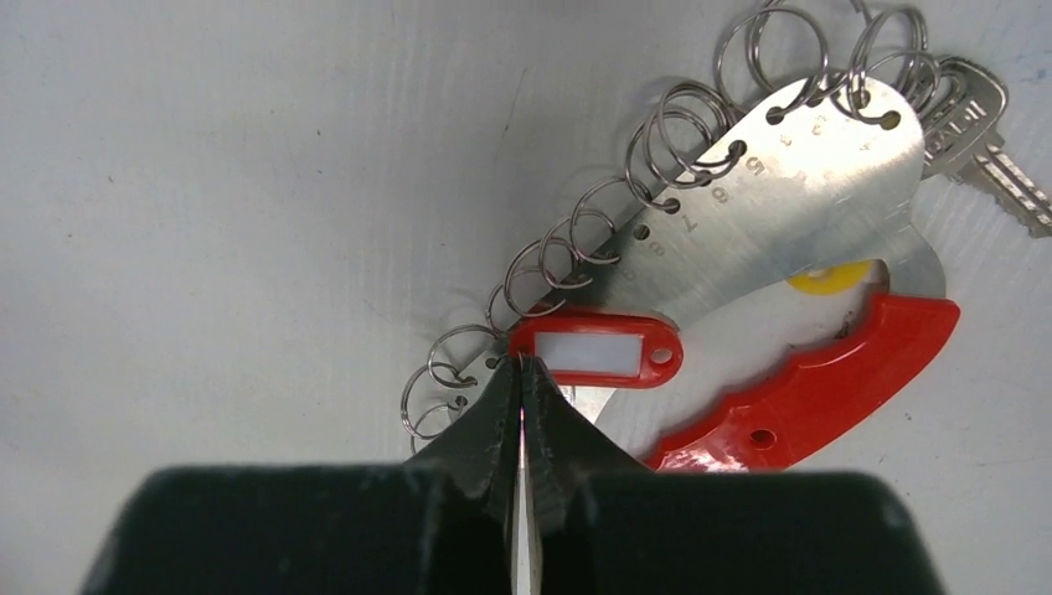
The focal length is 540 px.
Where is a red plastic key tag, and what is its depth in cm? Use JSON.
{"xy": [601, 350], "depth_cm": 15.1}
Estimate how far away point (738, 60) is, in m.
0.124
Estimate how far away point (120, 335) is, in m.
0.187
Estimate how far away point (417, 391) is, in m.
0.176
